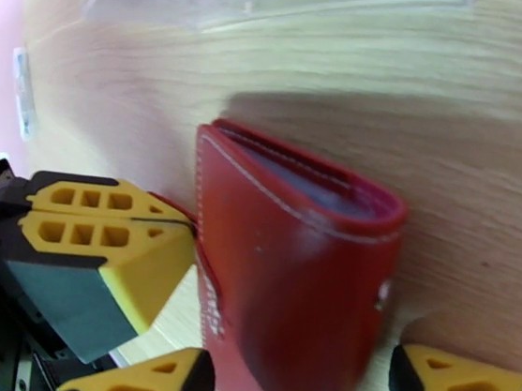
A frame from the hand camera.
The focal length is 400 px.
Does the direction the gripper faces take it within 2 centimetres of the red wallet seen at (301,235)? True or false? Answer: False.
